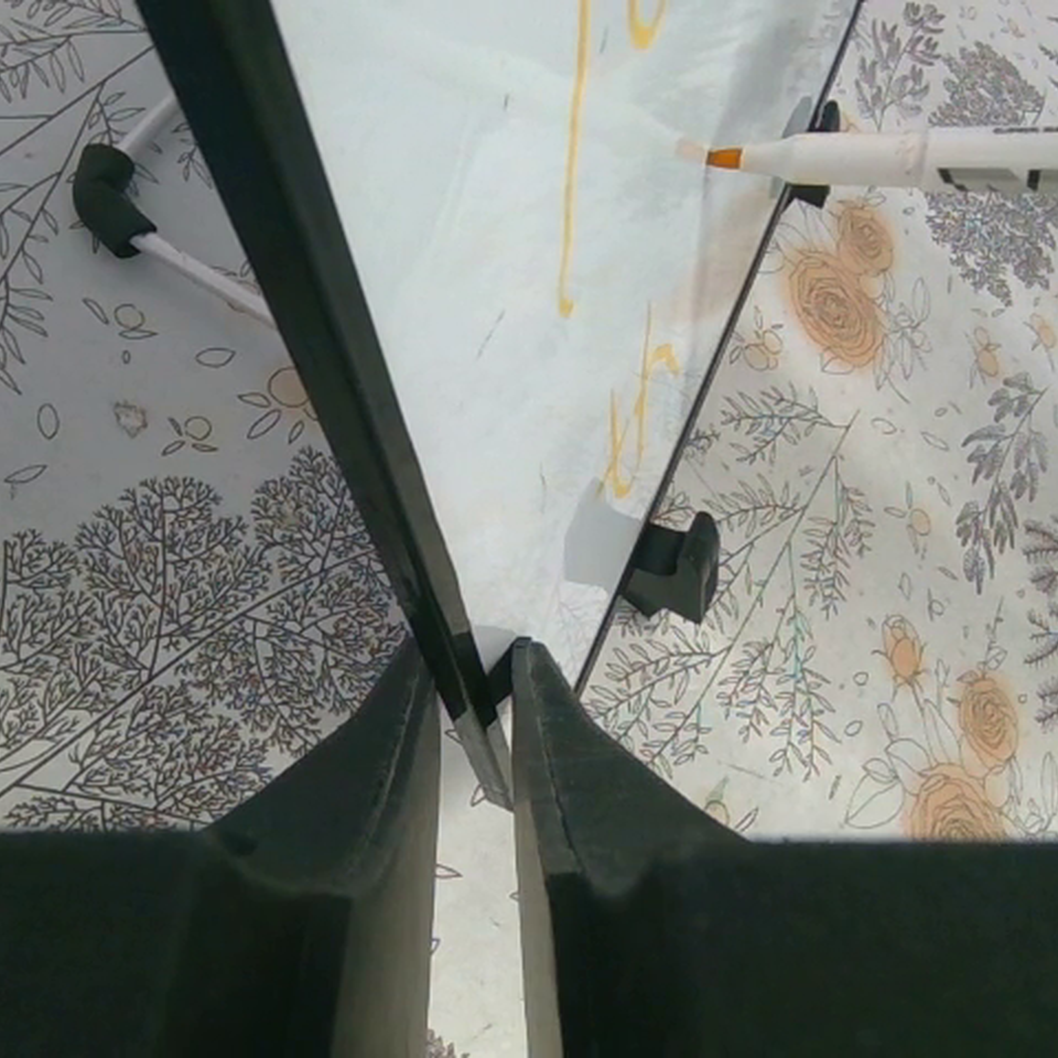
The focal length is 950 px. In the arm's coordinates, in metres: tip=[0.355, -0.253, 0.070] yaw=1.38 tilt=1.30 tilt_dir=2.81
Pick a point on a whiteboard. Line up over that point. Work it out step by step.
Whiteboard: at (519, 120)
Going straight down, the gripper lands at: (355, 728)
Offset right in the image: about -0.033 m, after correcting for the viewing angle (in raw pixels, the point is right of the landing spot)
Offset up in the image: about 0.026 m
Image right, in the arm's axes = (cos(yaw), sin(yaw)) = (cos(1.38), sin(1.38)) = (0.190, 0.982)
Image up, in the arm's axes = (-sin(yaw), cos(yaw)) = (-0.982, 0.190)
Move = offset right * image right + offset up * image up = -0.033 * (0.190, 0.982) + 0.026 * (-0.982, 0.190) = (-0.032, -0.027) m
Target = tip + move = (0.355, -0.253) + (-0.032, -0.027) = (0.323, -0.280) m
Distance to move = sqrt((-0.032)^2 + (-0.027)^2) = 0.042 m
Lined up to begin with (within 0.02 m)? 0.042 >= 0.02, so no
